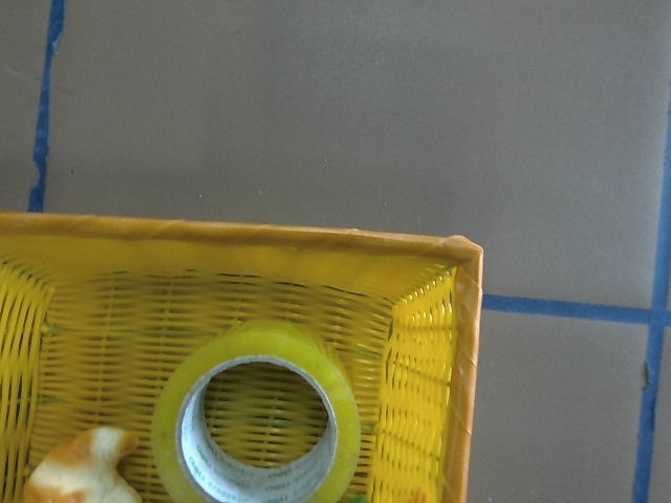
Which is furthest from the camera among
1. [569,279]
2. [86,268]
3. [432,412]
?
[569,279]

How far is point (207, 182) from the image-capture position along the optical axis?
1.020 ft

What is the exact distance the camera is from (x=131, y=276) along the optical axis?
0.298m

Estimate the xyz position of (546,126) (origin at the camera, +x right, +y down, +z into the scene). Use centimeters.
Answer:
(13.5, -8.0, 31.2)

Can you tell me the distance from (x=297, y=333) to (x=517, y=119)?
0.194 m

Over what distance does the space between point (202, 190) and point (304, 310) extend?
0.332ft

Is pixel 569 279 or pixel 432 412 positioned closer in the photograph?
pixel 432 412

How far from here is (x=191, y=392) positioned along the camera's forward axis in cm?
24.9

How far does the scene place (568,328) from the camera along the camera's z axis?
310mm

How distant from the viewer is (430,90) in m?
0.312

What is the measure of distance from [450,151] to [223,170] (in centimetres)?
14.6

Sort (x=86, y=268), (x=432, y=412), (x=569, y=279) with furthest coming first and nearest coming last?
1. (x=569, y=279)
2. (x=86, y=268)
3. (x=432, y=412)

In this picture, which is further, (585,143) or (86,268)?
(585,143)

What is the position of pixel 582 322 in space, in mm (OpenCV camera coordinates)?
(157, 46, 311)

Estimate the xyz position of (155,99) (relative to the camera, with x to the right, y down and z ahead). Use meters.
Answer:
(-0.116, -0.097, 0.311)

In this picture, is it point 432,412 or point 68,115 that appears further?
point 68,115

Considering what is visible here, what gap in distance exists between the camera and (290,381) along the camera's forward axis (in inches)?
11.78

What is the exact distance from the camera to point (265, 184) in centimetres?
31.1

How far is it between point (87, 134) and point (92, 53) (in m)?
0.052

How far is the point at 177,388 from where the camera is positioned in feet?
0.814

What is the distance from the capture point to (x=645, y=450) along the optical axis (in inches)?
12.22

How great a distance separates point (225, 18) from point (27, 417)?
0.276m

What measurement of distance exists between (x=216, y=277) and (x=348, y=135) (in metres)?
0.122
